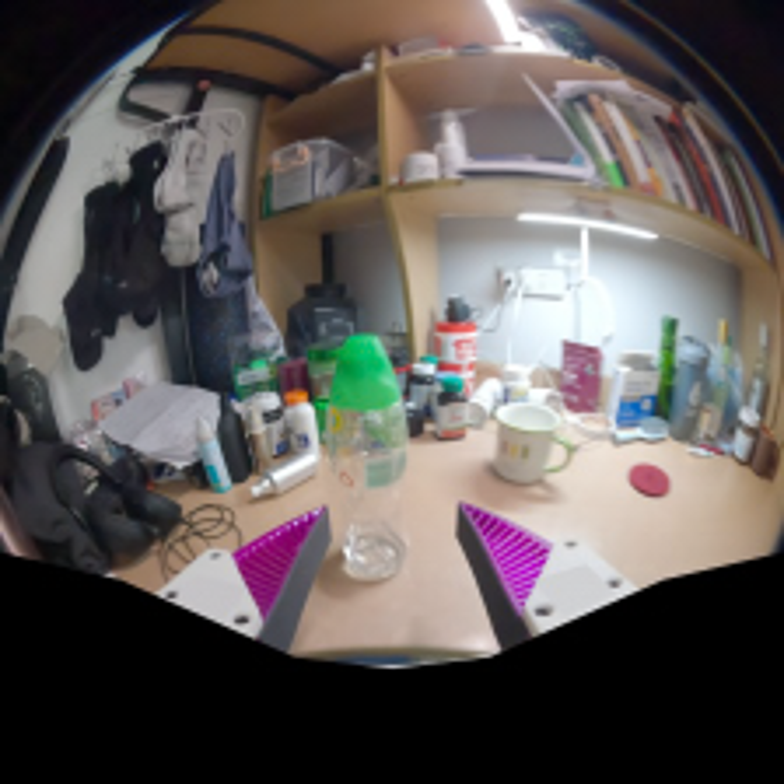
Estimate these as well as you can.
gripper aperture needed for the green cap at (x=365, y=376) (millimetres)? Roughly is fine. Approximately 41 millimetres.
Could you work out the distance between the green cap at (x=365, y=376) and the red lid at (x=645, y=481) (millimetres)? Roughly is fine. Approximately 466 millimetres.
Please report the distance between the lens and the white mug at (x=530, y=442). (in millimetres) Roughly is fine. Approximately 375 millimetres.
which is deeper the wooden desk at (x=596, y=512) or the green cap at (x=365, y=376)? The wooden desk.
